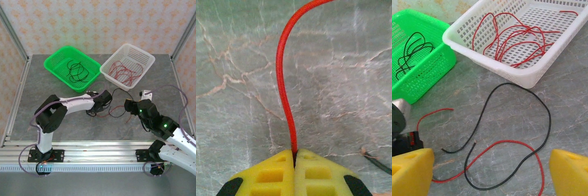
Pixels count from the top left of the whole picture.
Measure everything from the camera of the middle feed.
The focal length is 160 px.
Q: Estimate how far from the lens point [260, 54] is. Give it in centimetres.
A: 10.1 cm.
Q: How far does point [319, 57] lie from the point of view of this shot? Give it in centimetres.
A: 9.9 cm.
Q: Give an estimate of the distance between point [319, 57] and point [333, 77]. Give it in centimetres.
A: 1.5 cm.
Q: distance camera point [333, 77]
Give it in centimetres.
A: 9.9 cm.
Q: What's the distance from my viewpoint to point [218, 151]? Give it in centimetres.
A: 10.6 cm.
